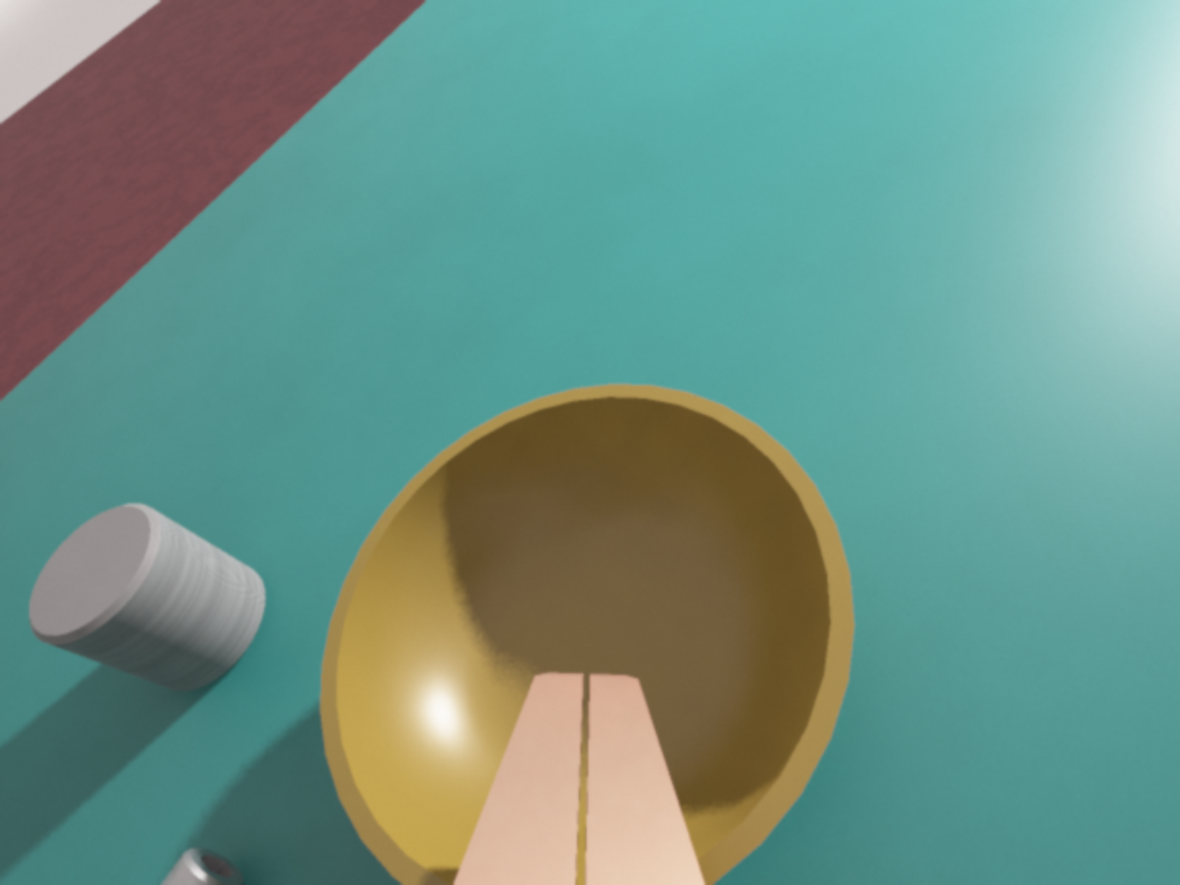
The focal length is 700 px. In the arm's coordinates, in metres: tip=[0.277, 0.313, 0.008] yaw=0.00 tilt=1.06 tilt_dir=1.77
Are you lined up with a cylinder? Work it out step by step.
Cylinder: pixel (148, 599)
Going straight down, the gripper lands at: (643, 738)
Offset right in the image ≈ -0.094 m
Offset up in the image ≈ 0.025 m
Image right, in the arm's axes = (cos(yaw), sin(yaw)) = (cos(0.00), sin(0.00)) = (1.000, 0.000)
Image up, in the arm's axes = (-sin(yaw), cos(yaw)) = (0.000, 1.000)
Move = offset right × image right + offset up × image up = -0.094 × (1.000, 0.000) + 0.025 × (0.000, 1.000) = (-0.094, 0.025) m
New position = tip + move = (0.277, 0.313) + (-0.094, 0.025) = (0.183, 0.338) m
Distance to move = √((-0.094)² + 0.025²) = 0.097 m
Lined up (within 0.02 m)? 0.097 ≥ 0.02, so no
